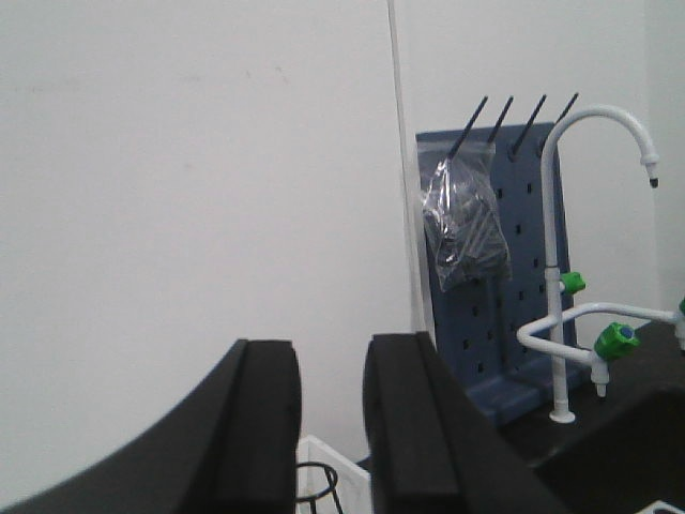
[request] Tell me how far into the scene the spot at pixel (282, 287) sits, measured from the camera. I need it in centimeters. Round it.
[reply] 83 cm.
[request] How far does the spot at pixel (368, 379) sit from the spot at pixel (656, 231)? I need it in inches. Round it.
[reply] 62 in.
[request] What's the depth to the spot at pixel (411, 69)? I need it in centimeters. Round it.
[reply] 95 cm.
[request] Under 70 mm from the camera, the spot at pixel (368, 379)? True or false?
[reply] False.
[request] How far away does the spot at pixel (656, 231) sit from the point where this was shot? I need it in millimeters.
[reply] 1420 mm.
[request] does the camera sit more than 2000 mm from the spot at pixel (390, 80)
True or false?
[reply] False.
